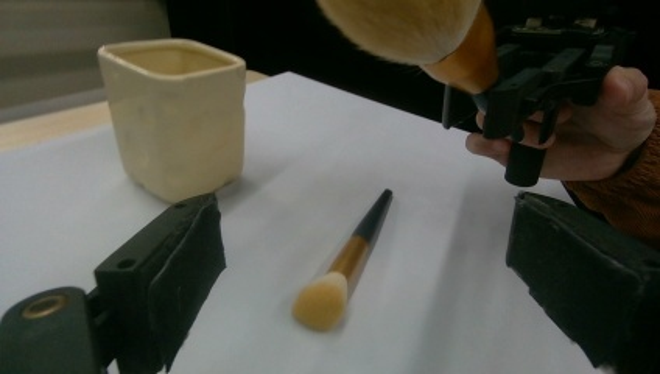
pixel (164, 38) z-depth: 1.550 m
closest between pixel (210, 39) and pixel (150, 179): pixel (150, 179)
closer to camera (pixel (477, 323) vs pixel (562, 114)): pixel (562, 114)
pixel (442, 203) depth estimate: 0.345 m
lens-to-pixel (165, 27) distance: 1.534 m
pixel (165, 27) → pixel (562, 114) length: 1.748 m
